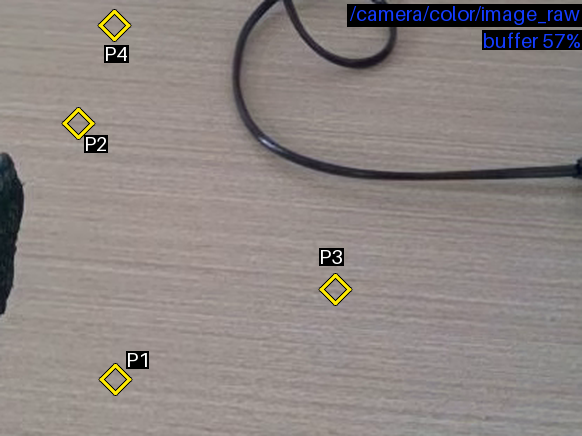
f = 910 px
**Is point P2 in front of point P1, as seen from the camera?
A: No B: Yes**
A: No

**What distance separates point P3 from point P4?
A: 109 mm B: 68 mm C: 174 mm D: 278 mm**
C: 174 mm

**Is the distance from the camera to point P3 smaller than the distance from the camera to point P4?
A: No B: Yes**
B: Yes

